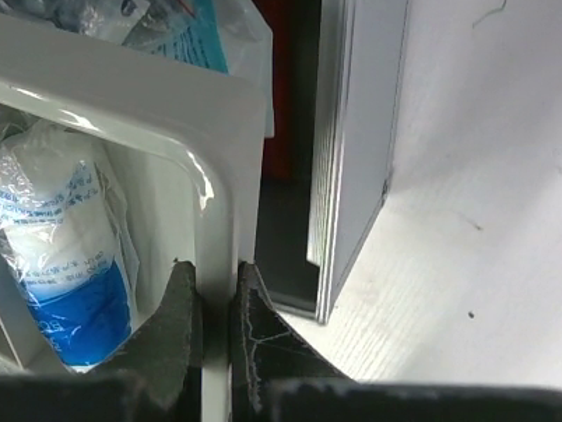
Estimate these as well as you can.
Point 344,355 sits 39.1 centimeters from the camera.
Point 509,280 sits 31.8 centimeters from the camera.
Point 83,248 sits 15.4 centimeters from the camera.
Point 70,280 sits 15.7 centimeters from the camera.
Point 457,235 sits 31.6 centimeters from the camera.
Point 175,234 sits 16.9 centimeters from the camera.
